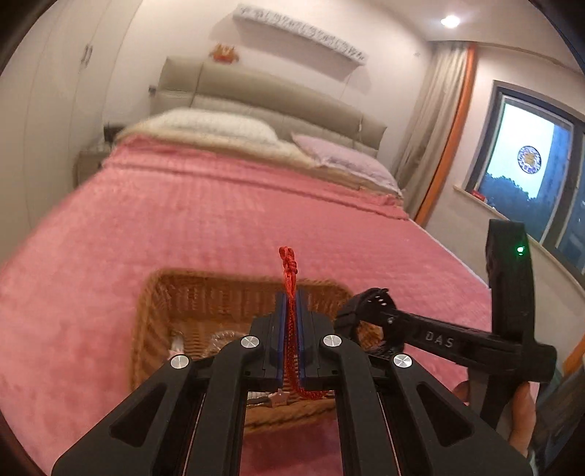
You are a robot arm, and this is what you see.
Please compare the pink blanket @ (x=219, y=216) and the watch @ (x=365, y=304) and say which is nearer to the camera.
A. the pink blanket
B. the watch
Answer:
B
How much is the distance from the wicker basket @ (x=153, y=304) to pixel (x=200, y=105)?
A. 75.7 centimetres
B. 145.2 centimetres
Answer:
B
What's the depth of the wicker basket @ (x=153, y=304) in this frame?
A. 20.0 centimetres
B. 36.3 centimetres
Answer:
A
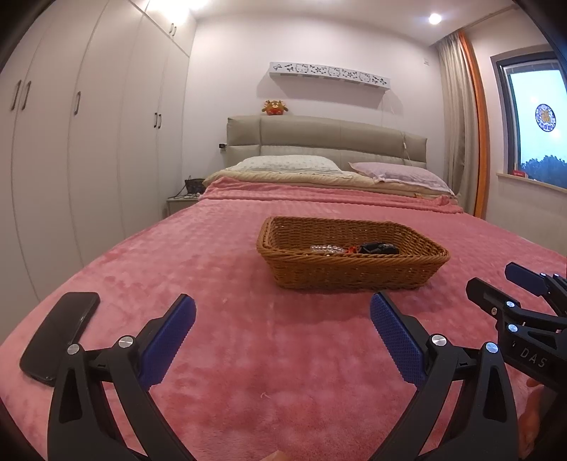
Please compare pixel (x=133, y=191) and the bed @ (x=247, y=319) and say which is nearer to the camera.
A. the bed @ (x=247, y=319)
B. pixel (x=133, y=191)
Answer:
A
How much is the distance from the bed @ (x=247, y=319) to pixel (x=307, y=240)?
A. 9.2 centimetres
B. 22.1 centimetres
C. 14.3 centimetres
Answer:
B
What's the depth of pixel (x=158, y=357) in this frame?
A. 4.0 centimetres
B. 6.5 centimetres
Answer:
B
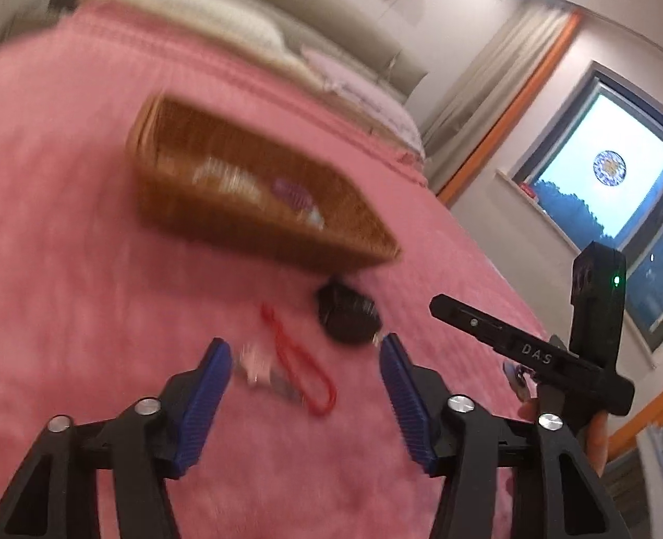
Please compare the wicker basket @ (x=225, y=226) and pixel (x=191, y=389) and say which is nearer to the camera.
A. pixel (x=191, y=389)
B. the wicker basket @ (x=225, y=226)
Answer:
A
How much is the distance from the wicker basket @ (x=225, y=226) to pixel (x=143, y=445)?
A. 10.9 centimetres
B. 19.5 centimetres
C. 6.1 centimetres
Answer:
B
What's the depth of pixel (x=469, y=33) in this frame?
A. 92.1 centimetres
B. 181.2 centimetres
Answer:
B
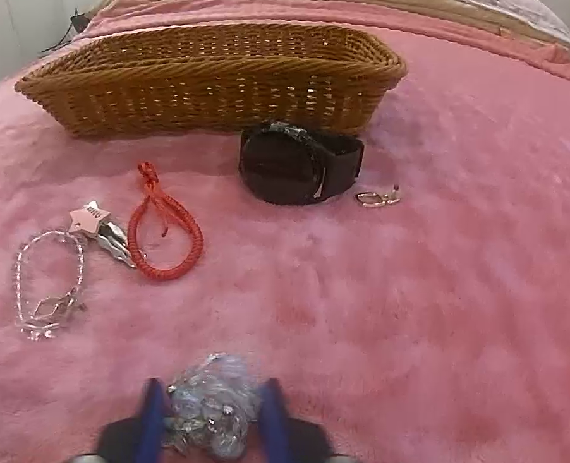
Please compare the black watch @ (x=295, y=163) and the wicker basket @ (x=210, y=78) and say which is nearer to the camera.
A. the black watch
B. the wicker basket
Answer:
A
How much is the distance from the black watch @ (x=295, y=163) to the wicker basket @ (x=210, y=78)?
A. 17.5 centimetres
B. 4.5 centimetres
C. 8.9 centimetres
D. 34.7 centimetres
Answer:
C
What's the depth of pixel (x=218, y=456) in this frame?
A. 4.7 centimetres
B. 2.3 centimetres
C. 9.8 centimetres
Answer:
C
